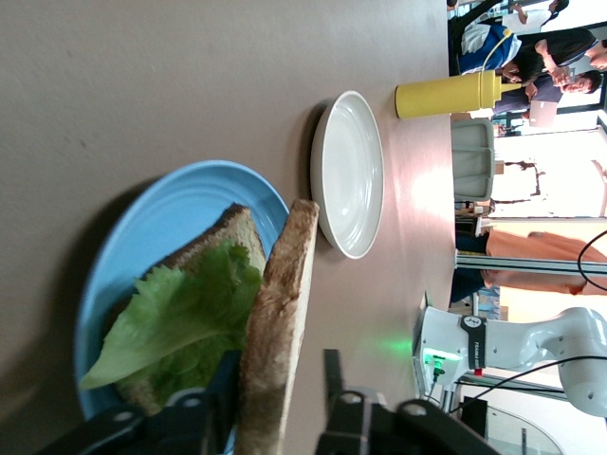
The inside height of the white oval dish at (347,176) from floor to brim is 2cm.
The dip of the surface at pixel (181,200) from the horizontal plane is 17°.
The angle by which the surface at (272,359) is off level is 54°.
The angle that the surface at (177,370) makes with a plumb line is 49°.
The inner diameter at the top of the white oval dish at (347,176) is 20cm.
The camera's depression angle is 29°.
